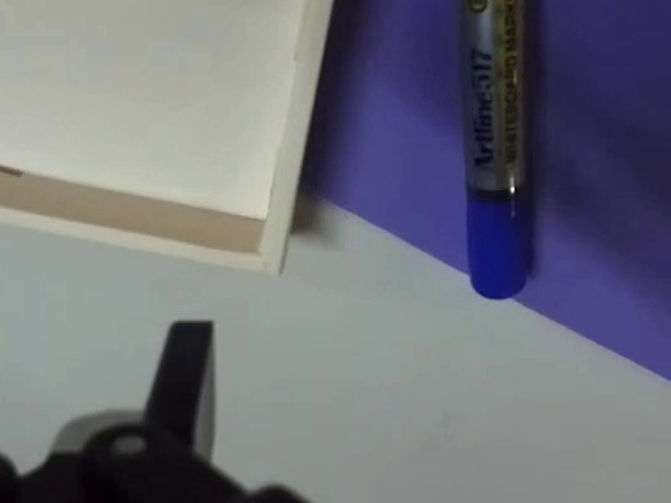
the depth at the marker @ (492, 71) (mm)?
About 257 millimeters
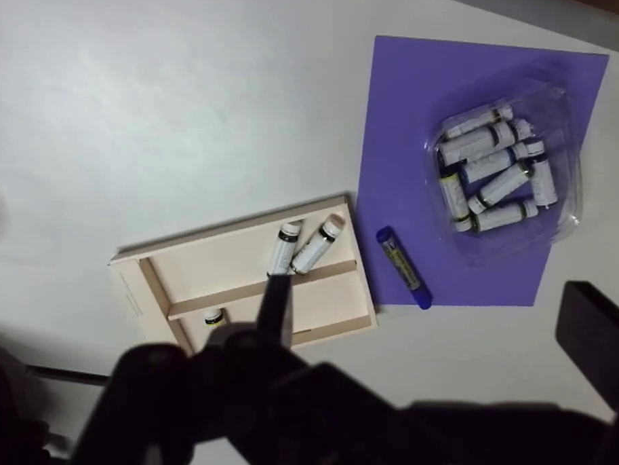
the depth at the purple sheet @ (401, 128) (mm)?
About 552 millimeters
